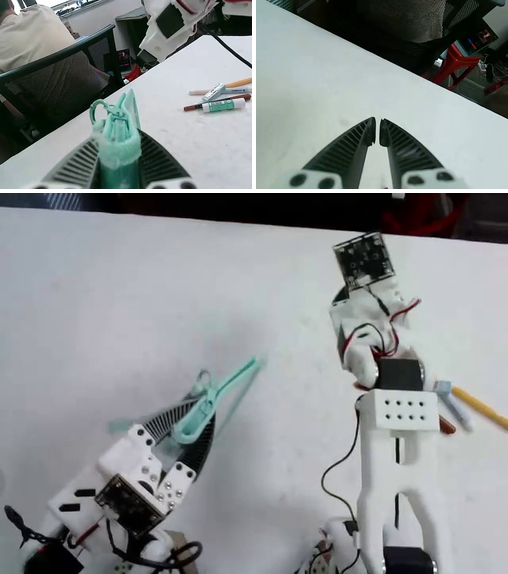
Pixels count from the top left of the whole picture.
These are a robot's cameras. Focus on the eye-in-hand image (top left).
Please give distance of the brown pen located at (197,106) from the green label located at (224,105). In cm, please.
5.5
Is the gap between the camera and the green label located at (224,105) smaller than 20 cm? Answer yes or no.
No
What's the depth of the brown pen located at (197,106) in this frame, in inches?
16.1
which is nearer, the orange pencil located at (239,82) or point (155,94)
orange pencil located at (239,82)
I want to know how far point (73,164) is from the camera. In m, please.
0.095
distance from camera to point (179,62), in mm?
632
